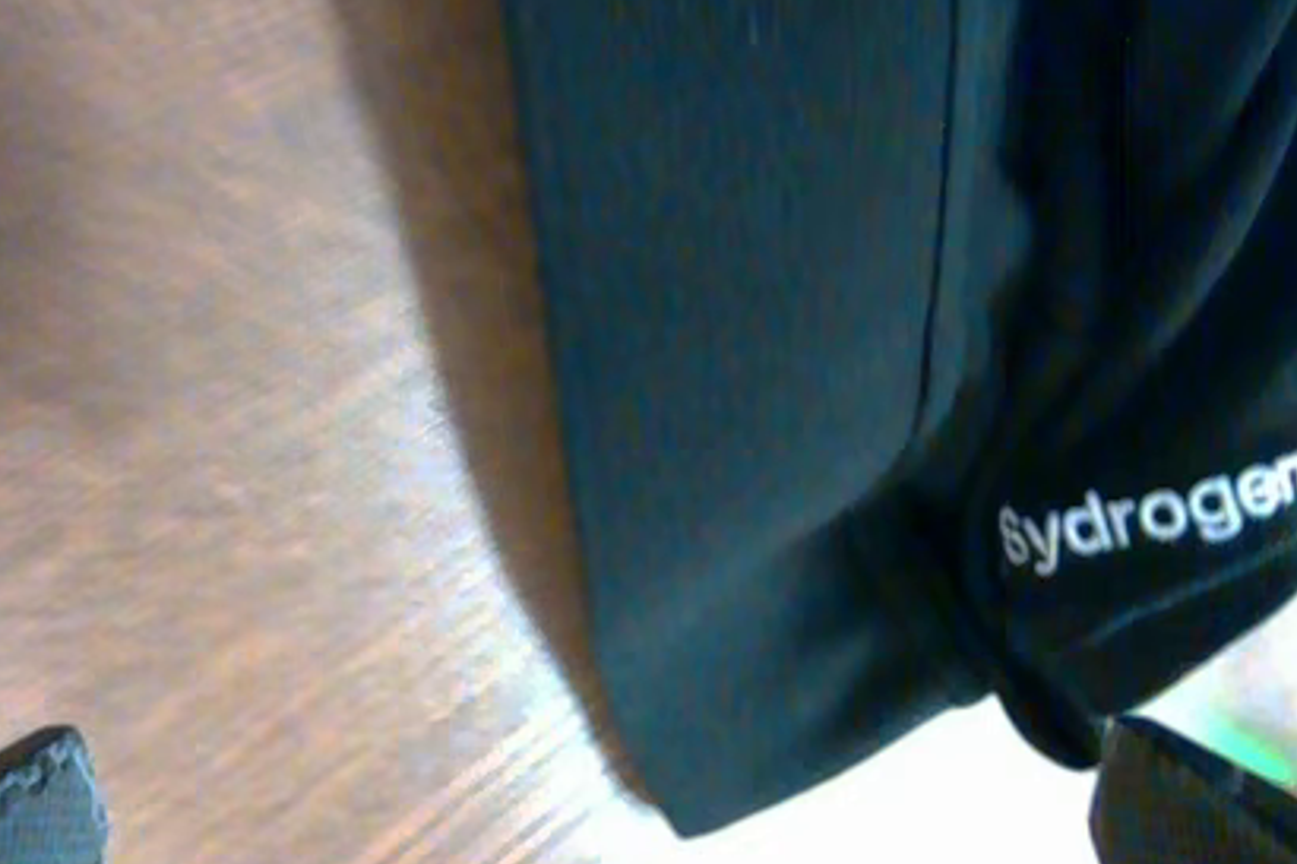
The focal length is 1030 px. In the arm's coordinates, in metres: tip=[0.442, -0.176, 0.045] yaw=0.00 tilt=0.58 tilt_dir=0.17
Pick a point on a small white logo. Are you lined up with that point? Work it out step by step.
Small white logo: pixel (1083, 533)
Spot straight below the gripper: (383, 544)
Gap right in the picture ≈ 0.103 m
Gap up in the picture ≈ -0.011 m
Picture right, in the arm's axes = (cos(yaw), sin(yaw)) = (cos(0.00), sin(0.00)) = (1.000, 0.000)
Picture up, in the arm's axes = (-sin(yaw), cos(yaw)) = (0.000, 1.000)
Move = gap right × picture right + gap up × picture up = 0.103 × (1.000, 0.000) + (-0.011) × (0.000, 1.000) = (0.103, -0.011) m
Target = tip + move = (0.442, -0.176) + (0.103, -0.011) = (0.545, -0.187) m
Distance to move = √(0.103² + (-0.011)²) = 0.104 m
Lined up (within 0.02 m)? 0.104 ≥ 0.02, so no
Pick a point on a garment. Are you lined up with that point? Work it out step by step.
Garment: pixel (1048, 137)
Spot straight below the gripper: (383, 544)
Gap right in the picture ≈ 0.104 m
Gap up in the picture ≈ 0.049 m
Picture right, in the arm's axes = (cos(yaw), sin(yaw)) = (cos(0.00), sin(0.00)) = (1.000, 0.000)
Picture up, in the arm's axes = (-sin(yaw), cos(yaw)) = (0.000, 1.000)
Move = gap right × picture right + gap up × picture up = 0.104 × (1.000, 0.000) + 0.049 × (0.000, 1.000) = (0.104, 0.049) m
Target = tip + move = (0.442, -0.176) + (0.104, 0.049) = (0.546, -0.127) m
Distance to move = √(0.104² + 0.049²) = 0.115 m
Lined up (within 0.02 m)? 0.115 ≥ 0.02, so no
